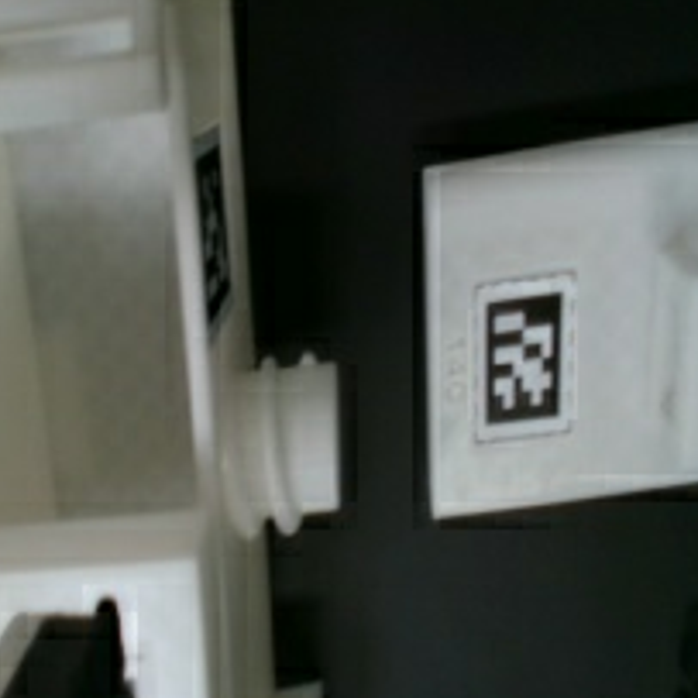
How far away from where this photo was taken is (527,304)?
143 millimetres

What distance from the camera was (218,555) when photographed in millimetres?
119

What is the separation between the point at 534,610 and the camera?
0.173 meters

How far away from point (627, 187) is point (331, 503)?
88 millimetres

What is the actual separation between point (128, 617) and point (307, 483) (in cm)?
3.9

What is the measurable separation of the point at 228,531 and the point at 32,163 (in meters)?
0.081

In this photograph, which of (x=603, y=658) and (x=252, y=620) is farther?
(x=603, y=658)

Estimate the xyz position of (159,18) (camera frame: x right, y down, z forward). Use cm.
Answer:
(-3.3, -3.3, 9.8)

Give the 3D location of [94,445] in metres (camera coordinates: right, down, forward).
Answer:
(-0.075, 0.016, 0.163)

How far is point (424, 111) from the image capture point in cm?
14.7

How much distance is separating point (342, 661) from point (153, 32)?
12.4 cm

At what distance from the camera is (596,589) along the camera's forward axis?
0.561 feet

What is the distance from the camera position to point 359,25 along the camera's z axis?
0.144m

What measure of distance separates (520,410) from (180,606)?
9.2cm

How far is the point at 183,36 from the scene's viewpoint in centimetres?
11.1

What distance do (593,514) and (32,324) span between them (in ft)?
0.551

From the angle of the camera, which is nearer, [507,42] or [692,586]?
[507,42]

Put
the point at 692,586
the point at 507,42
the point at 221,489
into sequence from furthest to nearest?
the point at 692,586, the point at 507,42, the point at 221,489

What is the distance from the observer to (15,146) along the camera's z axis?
0.148m

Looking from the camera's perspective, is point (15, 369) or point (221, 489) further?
point (15, 369)

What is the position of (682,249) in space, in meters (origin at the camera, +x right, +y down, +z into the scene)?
(0.087, -0.015, 0.139)

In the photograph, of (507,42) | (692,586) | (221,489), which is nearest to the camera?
(221,489)

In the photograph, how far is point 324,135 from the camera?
0.489 feet
